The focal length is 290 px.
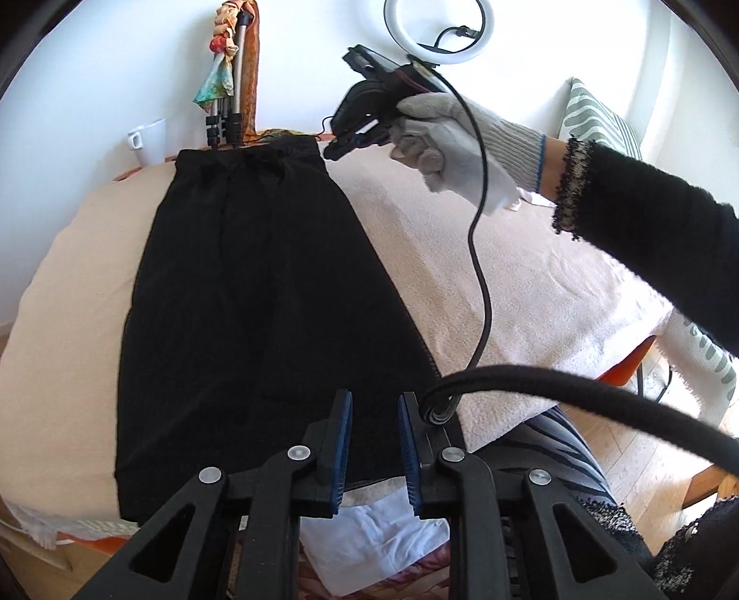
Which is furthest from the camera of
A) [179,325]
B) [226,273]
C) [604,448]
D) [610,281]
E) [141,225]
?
[604,448]

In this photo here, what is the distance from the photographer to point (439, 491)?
58 mm

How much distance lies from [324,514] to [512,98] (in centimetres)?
96.9

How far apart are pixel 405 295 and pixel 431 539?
437 mm

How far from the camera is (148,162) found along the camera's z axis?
0.405 m

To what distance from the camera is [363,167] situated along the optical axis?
41.8 centimetres

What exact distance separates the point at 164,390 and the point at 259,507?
0.425 ft

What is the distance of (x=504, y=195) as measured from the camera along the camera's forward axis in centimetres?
21.3

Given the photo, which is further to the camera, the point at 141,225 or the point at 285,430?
the point at 141,225

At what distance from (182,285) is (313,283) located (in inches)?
4.23

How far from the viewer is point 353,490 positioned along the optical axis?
129 millimetres

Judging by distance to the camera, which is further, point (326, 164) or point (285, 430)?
point (326, 164)

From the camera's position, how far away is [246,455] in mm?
123

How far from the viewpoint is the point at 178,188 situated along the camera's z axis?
0.311 m

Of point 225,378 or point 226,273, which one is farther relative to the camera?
point 226,273

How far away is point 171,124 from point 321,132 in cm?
34.7

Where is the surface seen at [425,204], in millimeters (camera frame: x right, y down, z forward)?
(71, -122, 350)

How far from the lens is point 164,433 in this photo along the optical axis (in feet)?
0.388

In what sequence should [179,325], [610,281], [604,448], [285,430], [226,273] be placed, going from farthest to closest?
[604,448] > [610,281] > [226,273] > [179,325] > [285,430]

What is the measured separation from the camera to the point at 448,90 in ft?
0.743

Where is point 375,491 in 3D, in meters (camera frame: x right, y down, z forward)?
(0.003, 0.104, 0.134)

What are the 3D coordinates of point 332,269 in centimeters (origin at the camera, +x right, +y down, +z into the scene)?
(-2.8, -2.4, 22.3)

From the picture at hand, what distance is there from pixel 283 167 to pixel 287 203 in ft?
0.283
